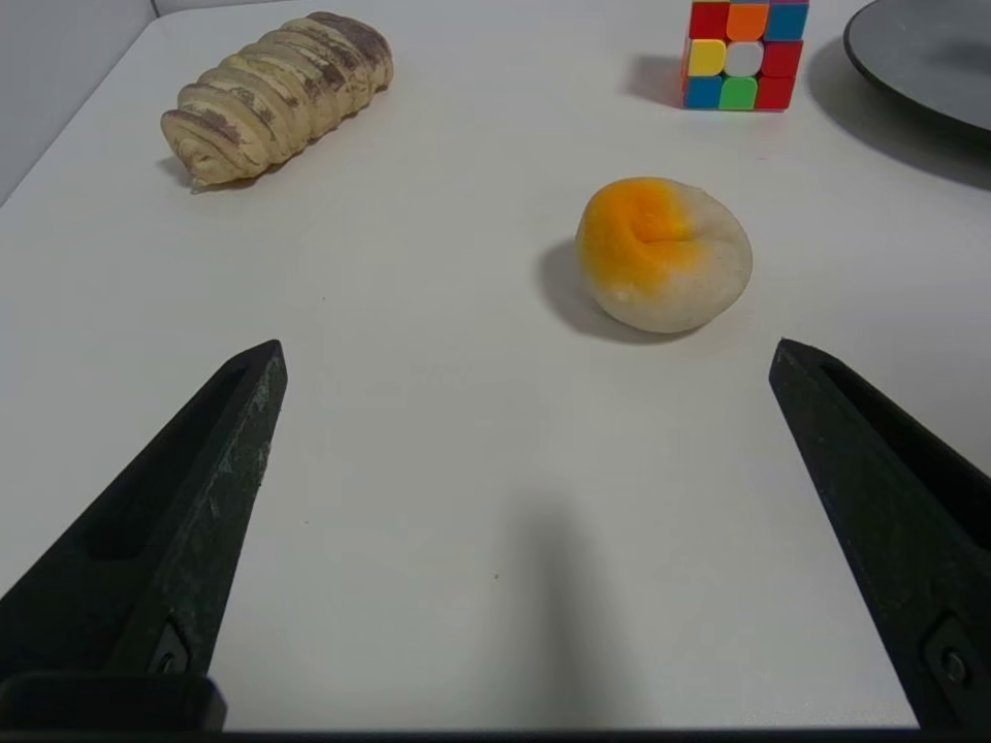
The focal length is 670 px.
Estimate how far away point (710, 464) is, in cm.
21.0
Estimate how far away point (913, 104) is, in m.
0.31
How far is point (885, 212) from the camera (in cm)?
29.2
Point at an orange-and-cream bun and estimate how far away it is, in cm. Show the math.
Position in the image: (664, 249)
Opposite edges: (579, 228), (746, 284)
Span in pixels = sqrt((746 - 579)^2 + (284 - 228)^2) = 176 px
Physical span ≈ 6.2 cm
Distance from the camera = focal length * physical span / span in pixels = 670 * 6.2 / 176 = 23.6 cm
